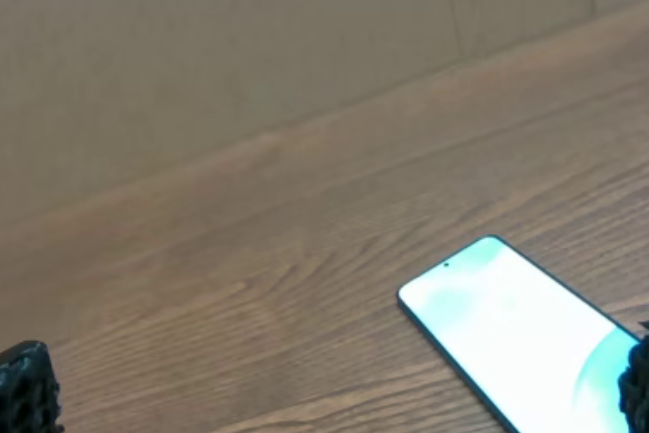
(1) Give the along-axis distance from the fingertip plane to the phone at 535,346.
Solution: About 5.4 inches along the axis.
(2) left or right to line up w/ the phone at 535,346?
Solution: Right!
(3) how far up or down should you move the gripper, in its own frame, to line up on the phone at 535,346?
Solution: It's 4.9 inches down.
